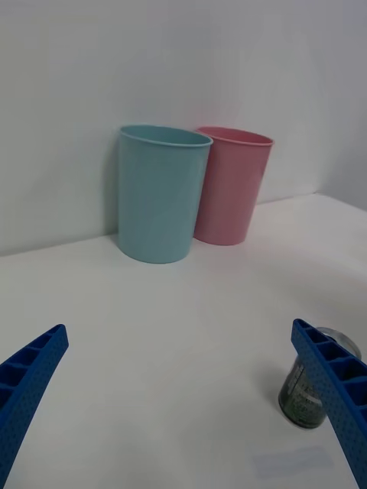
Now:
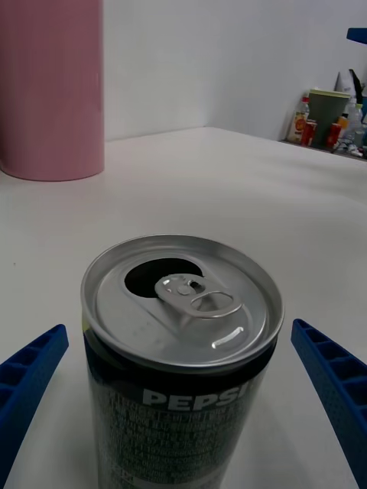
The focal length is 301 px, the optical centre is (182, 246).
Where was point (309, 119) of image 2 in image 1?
out of view
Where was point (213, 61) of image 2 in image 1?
[331, 146]
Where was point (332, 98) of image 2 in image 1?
out of view
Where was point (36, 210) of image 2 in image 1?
[215, 267]
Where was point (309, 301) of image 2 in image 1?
out of view
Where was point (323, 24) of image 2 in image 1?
out of view
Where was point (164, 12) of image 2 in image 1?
[301, 120]
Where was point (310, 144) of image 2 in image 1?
out of view
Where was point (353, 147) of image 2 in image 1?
out of view
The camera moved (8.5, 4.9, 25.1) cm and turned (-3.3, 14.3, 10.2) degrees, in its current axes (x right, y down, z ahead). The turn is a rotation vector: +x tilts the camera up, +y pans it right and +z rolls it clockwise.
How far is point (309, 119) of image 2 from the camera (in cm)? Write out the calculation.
Same point in image 1: out of view, so can't triangulate
Depth ≈ 148.5 cm
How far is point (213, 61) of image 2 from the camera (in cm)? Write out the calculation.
Same point in image 1: (331, 146)
Lens distortion: small
With the camera's turn undone = (331, 146) rotated by (3.3, -14.3, -10.2) degrees = (229, 118)
Disparity in y = 118 - 61 = 57 px
Pixels from centre = 118 - 246 = -128 px
Depth = (focal length × move down - pixels from centre × move ahead) / disparity = (301 × 4.9 - (-128) × 25.1) / 57 = (1474.9 - (-3212.8)) / 57 = 4687.7 / 57 = 82.2 cm
